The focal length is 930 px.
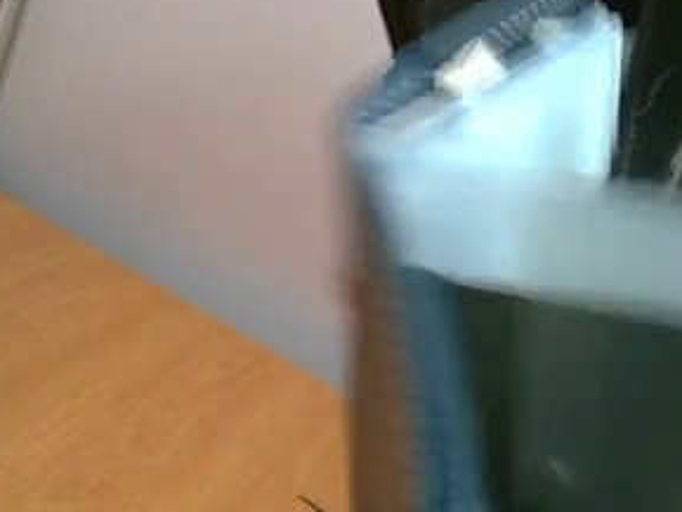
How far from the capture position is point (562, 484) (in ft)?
0.274

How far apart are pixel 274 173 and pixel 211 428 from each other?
24.5cm

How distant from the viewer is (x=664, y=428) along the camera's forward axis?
0.258 ft

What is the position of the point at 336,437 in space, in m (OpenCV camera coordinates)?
(-0.002, 0.146, 0.750)

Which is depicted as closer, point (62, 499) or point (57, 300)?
point (62, 499)

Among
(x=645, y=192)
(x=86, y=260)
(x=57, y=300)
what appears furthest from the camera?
(x=86, y=260)

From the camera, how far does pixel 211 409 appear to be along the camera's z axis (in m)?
0.716

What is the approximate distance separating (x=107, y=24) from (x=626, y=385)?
0.832m

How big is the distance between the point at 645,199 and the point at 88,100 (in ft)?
2.643

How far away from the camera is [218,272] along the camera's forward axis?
87.3 cm

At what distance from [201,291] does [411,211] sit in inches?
32.24

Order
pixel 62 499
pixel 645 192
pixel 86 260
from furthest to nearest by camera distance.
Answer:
pixel 86 260
pixel 62 499
pixel 645 192

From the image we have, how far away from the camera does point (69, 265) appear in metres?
0.821

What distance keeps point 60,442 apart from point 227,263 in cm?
28.3

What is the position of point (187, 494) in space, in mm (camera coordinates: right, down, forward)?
(-100, 158, 624)

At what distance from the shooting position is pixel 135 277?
84.6 centimetres

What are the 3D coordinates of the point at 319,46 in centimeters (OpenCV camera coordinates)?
(-1.7, -17.9, 78.8)

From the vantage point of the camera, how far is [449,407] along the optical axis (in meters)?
0.073

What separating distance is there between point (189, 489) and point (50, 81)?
17.26 inches

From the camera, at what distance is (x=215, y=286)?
87.7 centimetres

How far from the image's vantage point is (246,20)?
2.634 feet

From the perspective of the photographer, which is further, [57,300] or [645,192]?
[57,300]
